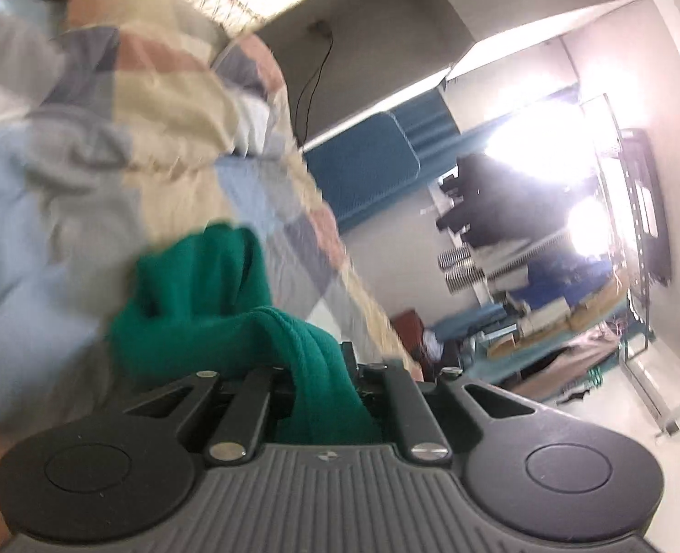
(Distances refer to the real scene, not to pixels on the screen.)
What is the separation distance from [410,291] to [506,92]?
1931mm

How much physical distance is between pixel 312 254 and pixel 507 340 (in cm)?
169.3

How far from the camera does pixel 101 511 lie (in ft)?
0.122

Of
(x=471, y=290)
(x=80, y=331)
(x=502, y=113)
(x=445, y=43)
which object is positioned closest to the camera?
(x=80, y=331)

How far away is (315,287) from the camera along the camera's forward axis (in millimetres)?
854

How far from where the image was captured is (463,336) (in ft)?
9.532

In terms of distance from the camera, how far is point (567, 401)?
2079 mm

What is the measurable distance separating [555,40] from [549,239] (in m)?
1.789

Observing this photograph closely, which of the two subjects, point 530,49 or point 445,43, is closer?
point 445,43

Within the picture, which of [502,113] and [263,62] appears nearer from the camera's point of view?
[263,62]

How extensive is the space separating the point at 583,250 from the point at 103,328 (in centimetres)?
260.5

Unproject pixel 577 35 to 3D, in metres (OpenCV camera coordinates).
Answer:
(1.839, -1.836, 1.666)

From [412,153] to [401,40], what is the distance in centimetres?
61.8

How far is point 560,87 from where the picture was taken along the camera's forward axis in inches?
84.52

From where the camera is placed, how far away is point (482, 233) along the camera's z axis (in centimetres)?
178.2

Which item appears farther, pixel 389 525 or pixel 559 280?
pixel 559 280

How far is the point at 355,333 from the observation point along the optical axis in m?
0.955

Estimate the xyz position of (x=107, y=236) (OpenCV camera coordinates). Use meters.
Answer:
(-0.269, -0.047, 0.333)

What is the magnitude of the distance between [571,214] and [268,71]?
1.736 meters

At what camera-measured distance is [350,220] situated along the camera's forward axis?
273.5 cm

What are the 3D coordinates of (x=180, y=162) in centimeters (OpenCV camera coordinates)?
(-25.8, -18.6, 49.7)

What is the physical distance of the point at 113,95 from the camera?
0.352m

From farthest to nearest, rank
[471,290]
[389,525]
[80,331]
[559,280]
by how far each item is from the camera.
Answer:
[471,290], [559,280], [80,331], [389,525]
